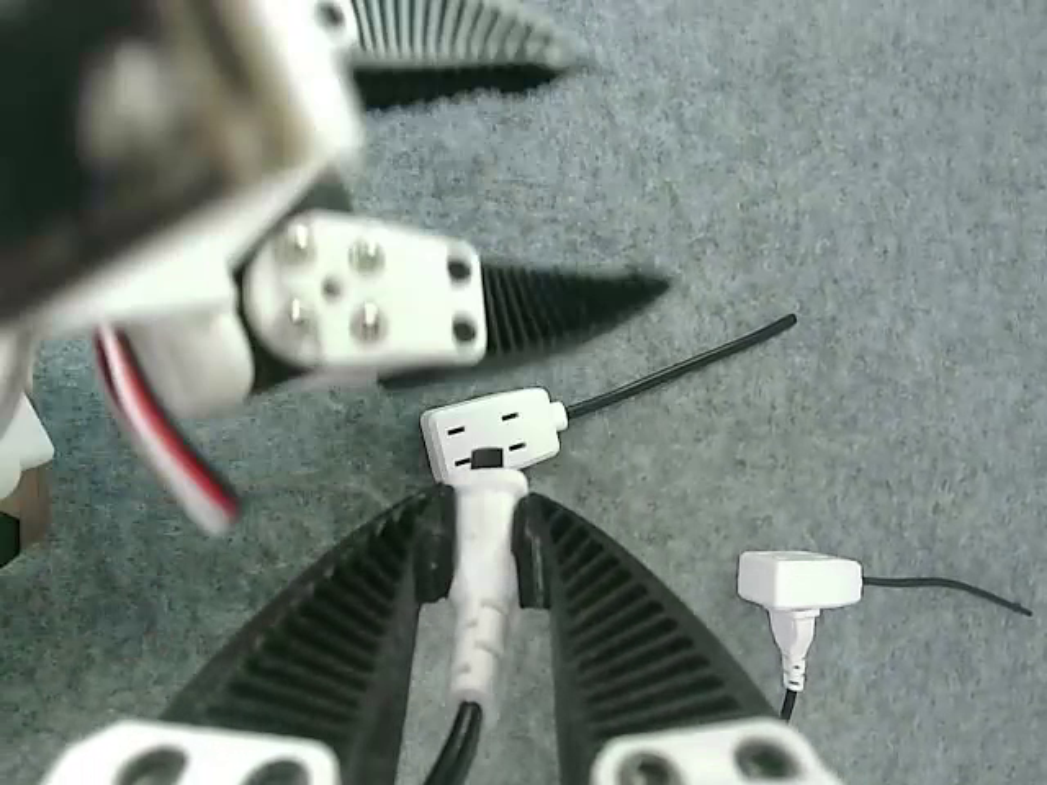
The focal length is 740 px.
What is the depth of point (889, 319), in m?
0.36
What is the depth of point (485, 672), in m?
0.12
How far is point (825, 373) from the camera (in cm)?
35.1
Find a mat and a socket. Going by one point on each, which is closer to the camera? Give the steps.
Mat: at (851, 197), depth ~ 35.6 cm
Socket: at (493, 432), depth ~ 27.9 cm
Compare the depths: 27.9 < 35.6
Answer: socket
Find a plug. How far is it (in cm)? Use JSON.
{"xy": [478, 614], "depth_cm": 12.0}
